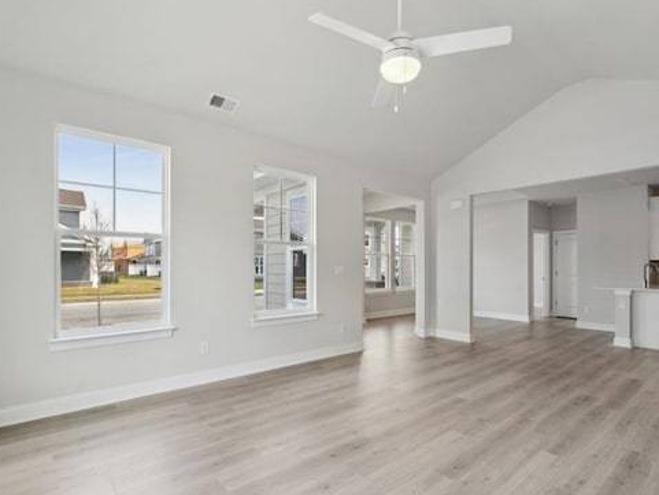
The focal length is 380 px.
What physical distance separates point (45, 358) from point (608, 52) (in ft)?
20.8

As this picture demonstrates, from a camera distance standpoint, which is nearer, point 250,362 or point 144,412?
point 144,412

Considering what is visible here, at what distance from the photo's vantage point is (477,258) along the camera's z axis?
959 cm

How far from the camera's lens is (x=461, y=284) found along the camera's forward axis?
6.51 metres

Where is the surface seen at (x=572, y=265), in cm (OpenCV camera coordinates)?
(595, 45, 891)

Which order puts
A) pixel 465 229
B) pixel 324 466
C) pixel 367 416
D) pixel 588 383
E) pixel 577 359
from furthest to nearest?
pixel 465 229 > pixel 577 359 > pixel 588 383 > pixel 367 416 > pixel 324 466

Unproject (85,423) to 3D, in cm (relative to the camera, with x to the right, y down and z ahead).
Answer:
(-200, 146, 322)

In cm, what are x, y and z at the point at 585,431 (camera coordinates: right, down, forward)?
(204, 146, 284)

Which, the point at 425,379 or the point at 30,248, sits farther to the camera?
the point at 425,379

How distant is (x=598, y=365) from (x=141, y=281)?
5.62 metres

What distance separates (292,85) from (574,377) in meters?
4.57

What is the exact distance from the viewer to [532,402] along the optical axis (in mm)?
3472

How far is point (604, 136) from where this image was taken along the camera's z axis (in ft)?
16.0

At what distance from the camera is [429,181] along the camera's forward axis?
22.9ft

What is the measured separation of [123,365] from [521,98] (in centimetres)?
585

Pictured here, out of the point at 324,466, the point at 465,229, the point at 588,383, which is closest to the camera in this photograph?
the point at 324,466

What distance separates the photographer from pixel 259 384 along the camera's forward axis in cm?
417

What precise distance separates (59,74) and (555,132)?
5861 mm

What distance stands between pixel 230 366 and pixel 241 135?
107 inches

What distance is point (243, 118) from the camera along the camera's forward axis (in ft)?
14.4

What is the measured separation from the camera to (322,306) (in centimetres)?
537

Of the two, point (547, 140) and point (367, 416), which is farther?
point (547, 140)

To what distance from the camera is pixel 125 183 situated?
391 centimetres
